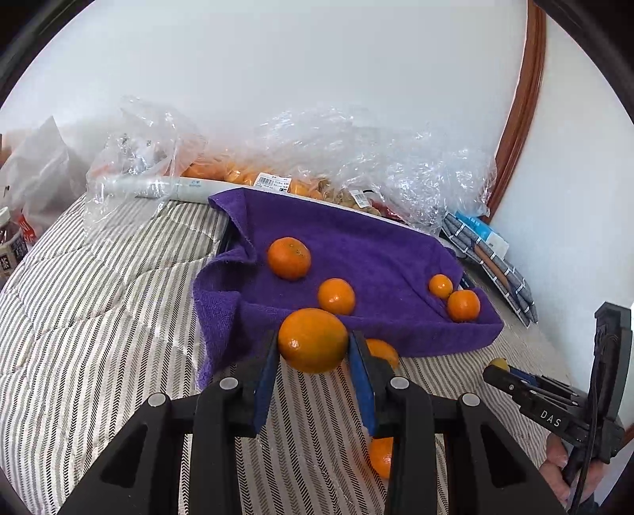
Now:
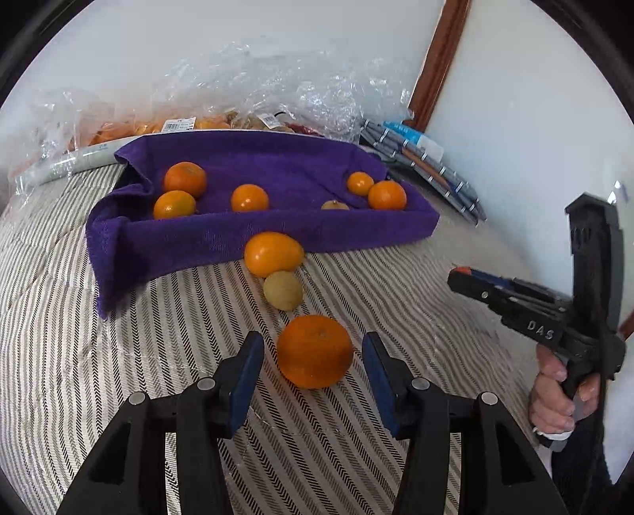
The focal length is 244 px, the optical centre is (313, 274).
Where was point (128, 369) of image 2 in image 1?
hidden
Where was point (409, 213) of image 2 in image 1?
[481, 325]
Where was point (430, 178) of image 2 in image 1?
[495, 278]
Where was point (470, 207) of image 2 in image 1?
[526, 309]
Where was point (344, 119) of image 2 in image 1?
[429, 209]
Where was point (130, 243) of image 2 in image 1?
[243, 323]
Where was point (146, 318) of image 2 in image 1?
hidden
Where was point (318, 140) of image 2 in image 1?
[405, 230]
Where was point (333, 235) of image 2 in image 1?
[420, 344]
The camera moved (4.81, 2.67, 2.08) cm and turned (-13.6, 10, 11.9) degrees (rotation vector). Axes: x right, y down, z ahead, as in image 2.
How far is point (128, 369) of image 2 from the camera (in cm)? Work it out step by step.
In image 1: hidden, so can't triangulate
Depth by eye ≈ 9.7 cm
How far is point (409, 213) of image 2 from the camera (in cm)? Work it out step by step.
In image 1: (481, 325)
Lens distortion: too large to triangulate
Depth by eye ≈ 22.3 cm
